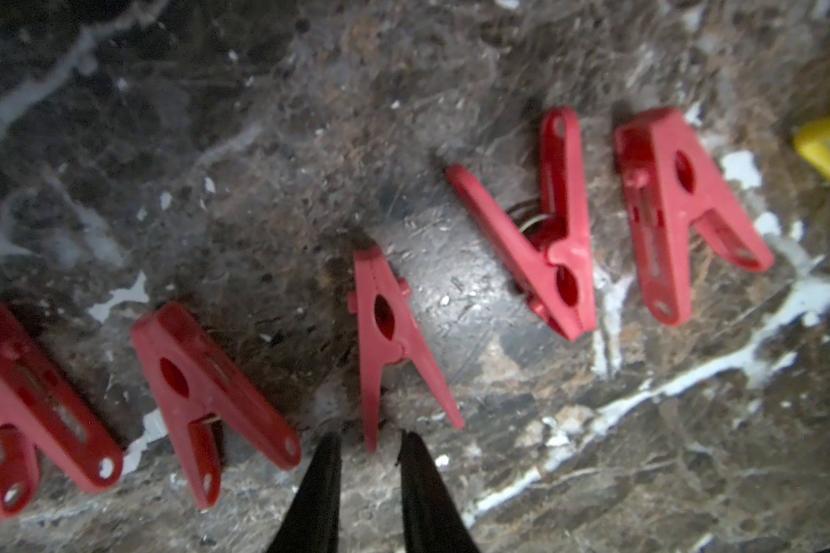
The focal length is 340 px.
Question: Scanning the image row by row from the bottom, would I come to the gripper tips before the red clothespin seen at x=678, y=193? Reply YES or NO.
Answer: YES

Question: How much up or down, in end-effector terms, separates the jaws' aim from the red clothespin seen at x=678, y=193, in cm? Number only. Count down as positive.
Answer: -6.3

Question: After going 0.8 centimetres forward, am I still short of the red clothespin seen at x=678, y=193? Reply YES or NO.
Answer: YES

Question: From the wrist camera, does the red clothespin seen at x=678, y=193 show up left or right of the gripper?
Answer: right

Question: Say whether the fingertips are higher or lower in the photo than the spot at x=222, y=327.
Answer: lower

